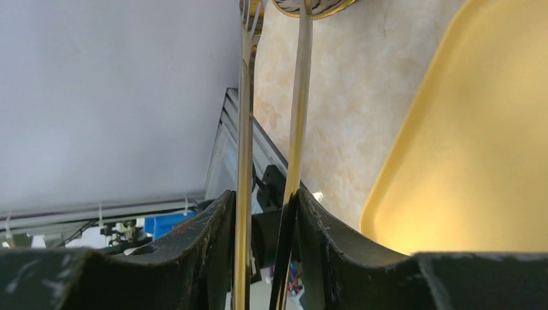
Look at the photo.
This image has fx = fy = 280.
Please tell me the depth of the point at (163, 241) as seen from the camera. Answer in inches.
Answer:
3 in
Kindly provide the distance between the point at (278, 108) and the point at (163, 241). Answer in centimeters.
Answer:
32 cm
